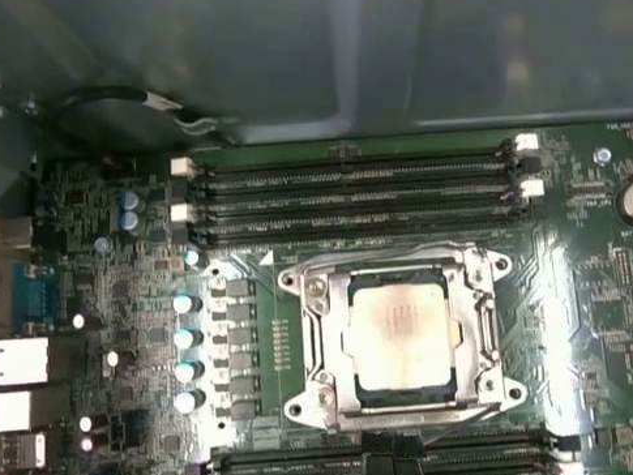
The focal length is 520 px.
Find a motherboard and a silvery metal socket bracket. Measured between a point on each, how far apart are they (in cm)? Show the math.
Motherboard: pixel (494, 294), depth ≈ 22.5 cm
Silvery metal socket bracket: pixel (461, 274), depth ≈ 22.4 cm
Difference in the image plane ≈ 1.7 cm
Depth difference = 22.5 - 22.4 = 0.1 cm
Distance = √(difference in the image plane² + depth difference²) = √(1.7² + 0.1²) = 1.7 cm
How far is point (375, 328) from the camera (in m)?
0.220
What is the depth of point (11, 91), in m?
0.175
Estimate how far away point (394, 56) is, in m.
0.177
